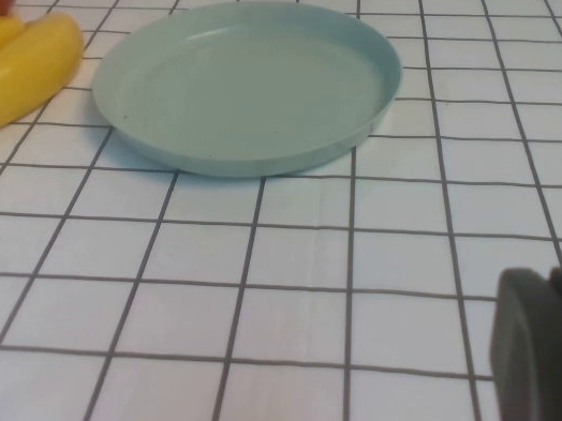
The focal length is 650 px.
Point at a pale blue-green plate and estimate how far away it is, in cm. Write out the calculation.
Pixel: (372, 89)
Edge pixels: (92, 89), (397, 89)
Size in the image = 397 - 92 = 305 px
True size ~ 18.7 cm
Distance from the camera = focal length * true size / size in the image = 650 * 18.7 / 305 = 39.9 cm
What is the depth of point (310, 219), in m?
0.336
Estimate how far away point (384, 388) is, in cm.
26.2
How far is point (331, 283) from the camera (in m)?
0.303
